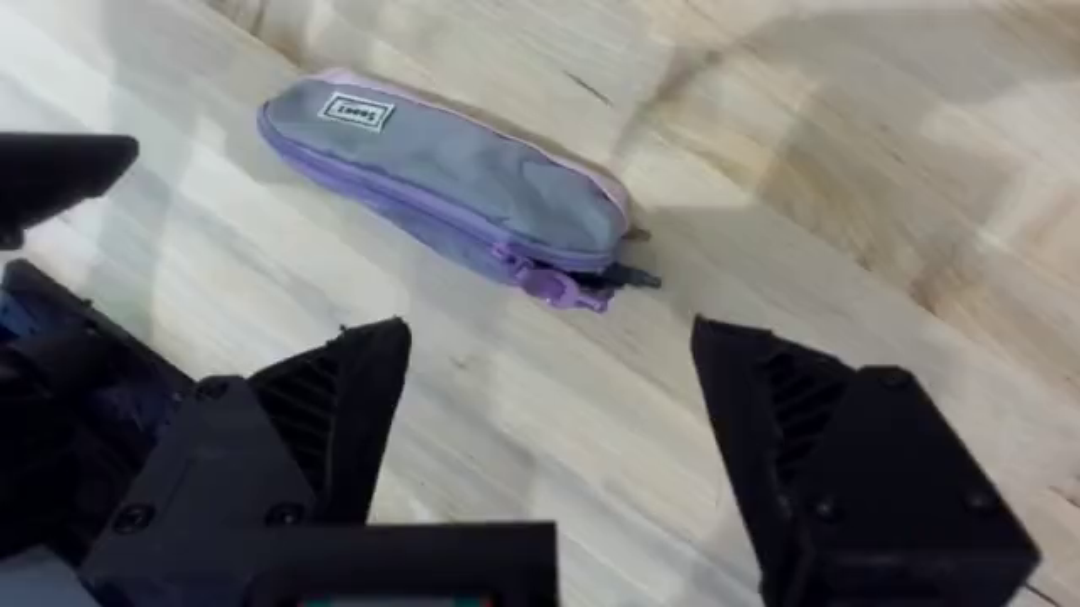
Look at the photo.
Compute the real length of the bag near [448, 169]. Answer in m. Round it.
0.22 meters

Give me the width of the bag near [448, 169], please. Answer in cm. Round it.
8 centimeters

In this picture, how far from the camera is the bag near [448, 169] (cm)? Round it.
33 centimeters

